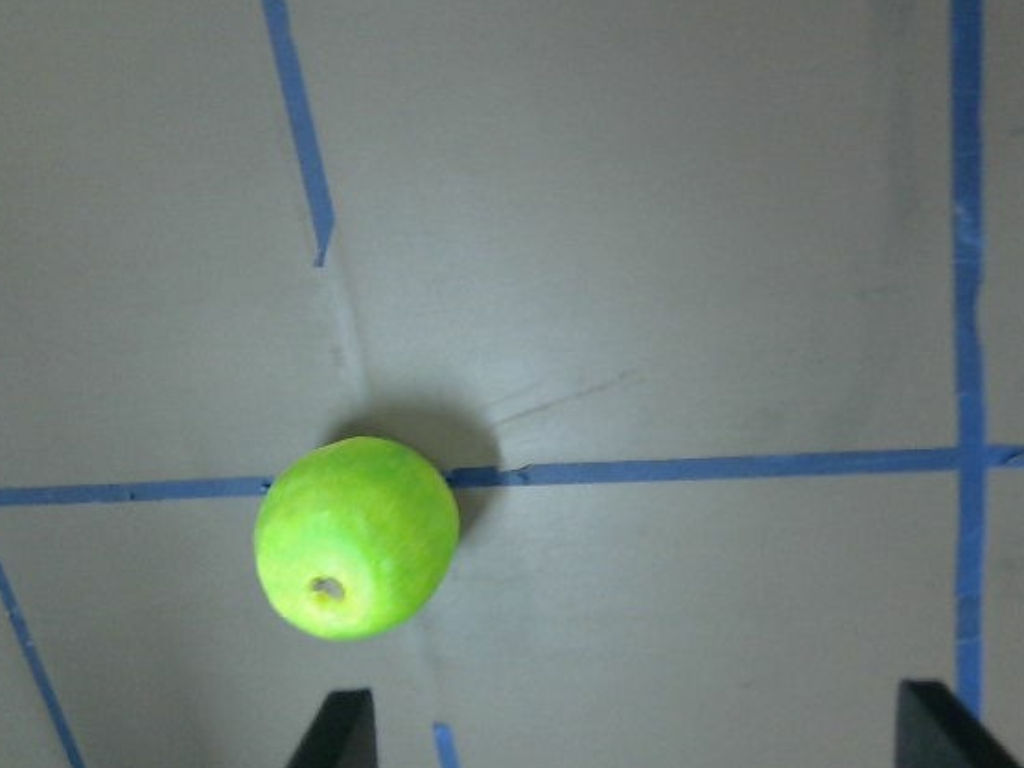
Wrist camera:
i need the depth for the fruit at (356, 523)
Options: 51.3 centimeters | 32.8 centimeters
32.8 centimeters
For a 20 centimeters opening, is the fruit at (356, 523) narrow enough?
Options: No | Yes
Yes
